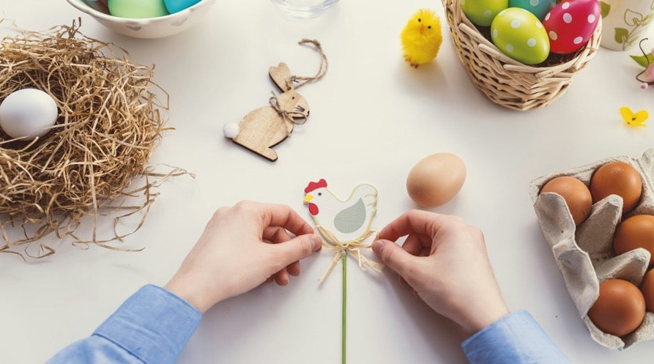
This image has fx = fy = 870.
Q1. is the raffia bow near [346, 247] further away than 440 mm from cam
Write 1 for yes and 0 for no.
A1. 1

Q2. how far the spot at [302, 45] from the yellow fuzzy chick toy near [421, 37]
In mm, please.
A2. Approximately 126 mm.

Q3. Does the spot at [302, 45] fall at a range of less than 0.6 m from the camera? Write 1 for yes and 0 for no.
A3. 0

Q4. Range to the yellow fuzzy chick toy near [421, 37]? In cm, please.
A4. It's roughly 86.1 cm from the lens.

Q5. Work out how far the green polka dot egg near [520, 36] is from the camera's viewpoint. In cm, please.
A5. 79.0 cm.

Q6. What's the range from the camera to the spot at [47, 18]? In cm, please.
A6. The depth is 90.9 cm.

